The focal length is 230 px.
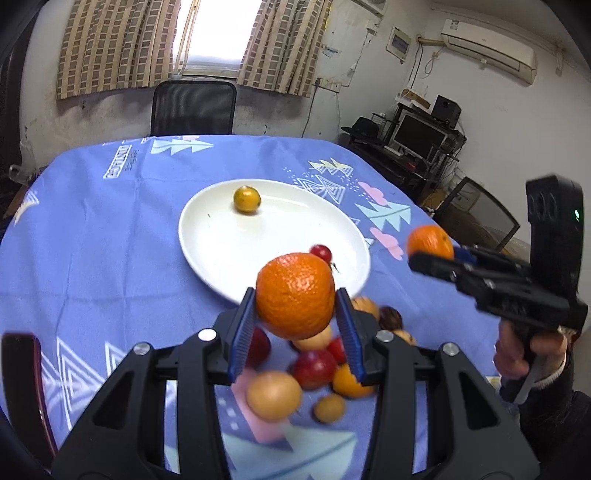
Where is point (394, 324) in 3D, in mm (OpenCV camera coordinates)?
(117, 107, 235)

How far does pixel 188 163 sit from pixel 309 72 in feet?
3.657

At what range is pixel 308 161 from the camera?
566 millimetres

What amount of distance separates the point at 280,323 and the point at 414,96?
74.79 inches

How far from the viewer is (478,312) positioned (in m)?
0.300

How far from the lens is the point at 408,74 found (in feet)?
4.835

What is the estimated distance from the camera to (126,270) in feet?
0.681

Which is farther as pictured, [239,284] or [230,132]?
[230,132]

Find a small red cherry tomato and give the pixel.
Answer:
(320, 253)

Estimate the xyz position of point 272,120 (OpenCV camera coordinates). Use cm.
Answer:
(-15.5, -75.5, 137.1)

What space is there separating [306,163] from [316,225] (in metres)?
0.246

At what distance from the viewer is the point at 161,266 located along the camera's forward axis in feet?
0.758

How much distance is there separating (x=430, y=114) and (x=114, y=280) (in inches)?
77.40

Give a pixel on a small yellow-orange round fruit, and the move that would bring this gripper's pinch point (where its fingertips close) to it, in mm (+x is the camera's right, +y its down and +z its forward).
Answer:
[246, 199], offset (-71, -86, 193)

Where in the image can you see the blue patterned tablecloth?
(92, 240)

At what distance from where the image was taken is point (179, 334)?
182 millimetres

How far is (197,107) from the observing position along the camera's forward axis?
0.908 m

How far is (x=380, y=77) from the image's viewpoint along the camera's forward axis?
55.79 inches

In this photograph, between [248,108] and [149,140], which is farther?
[248,108]
